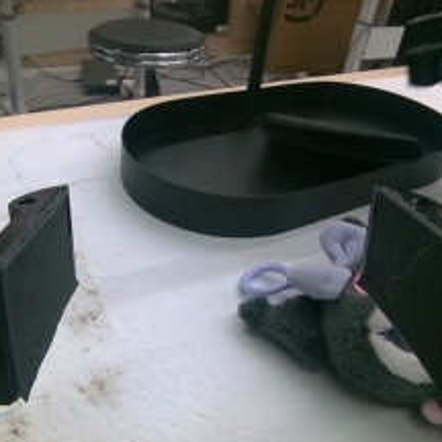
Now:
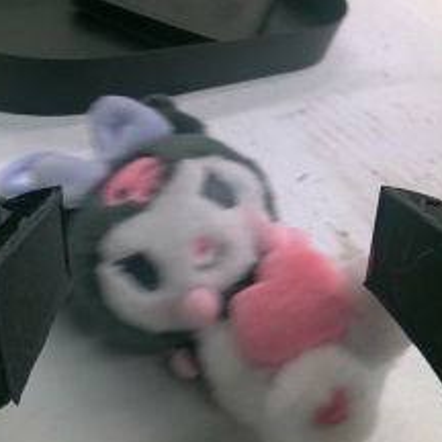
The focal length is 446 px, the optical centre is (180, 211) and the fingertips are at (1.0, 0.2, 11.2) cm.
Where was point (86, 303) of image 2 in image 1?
[363, 363]
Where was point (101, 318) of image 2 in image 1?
[375, 375]
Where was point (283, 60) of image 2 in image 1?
[417, 178]
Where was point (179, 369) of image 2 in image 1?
[430, 416]
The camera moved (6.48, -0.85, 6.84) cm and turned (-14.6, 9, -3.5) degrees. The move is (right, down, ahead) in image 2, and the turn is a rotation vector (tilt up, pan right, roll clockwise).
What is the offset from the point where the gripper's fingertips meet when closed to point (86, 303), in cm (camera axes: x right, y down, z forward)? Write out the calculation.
In image 1: (363, 363)
Lens distortion: small
Corrected for the turn = (363, 363) rotated by (14.6, -9, 3.5) degrees = (273, 247)
Shift in x = 273 − 86 = 187 px
Pixels from centre = 273 − 180 = 93 px
Depth = (focal length × move right − pixels from centre × move ahead) / shift = (446 × 6.48 − 93 × 6.84) / 187 = (2890.08 − 636.12) / 187 = 2253.96 / 187 = 12.1 cm
Right of the camera = (x − centre x) × depth / focal length = (86 − 180) × 12.1 / 446 = -2.6 cm
Down from the camera = (y − centre y) × depth / focal length = (303 − 211) × 12.1 / 446 = 2.5 cm
Offset = (right, down, depth) − fingertips = (-2.6, 2.5, 12.1) − (1.0, 0.2, 11.2) = (-3.6, 2.3, 0.9) cm
Between the fingers? no
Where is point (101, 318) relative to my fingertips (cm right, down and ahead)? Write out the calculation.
In image 1: (375, 375)
Lens distortion: small
Corrected for the turn = (375, 375) rotated by (14.6, -9, 3.5) degrees = (282, 258)
Shift in x = 282 − 101 = 181 px
Pixels from centre = 282 − 180 = 102 px
Depth = (focal length × move right − pixels from centre × move ahead) / shift = (446 × 6.48 − 102 × 6.84) / 181 = (2890.08 − 697.68) / 181 = 2192.4 / 181 = 12.1 cm
Right of the camera = (x − centre x) × depth / focal length = (101 − 180) × 12.1 / 446 = -2.1 cm
Down from the camera = (y − centre y) × depth / focal length = (318 − 211) × 12.1 / 446 = 2.9 cm
Offset = (right, down, depth) − fingertips = (-2.1, 2.9, 12.1) − (1.0, 0.2, 11.2) = (-3.1, 2.7, 0.9) cm
Between the fingers? no
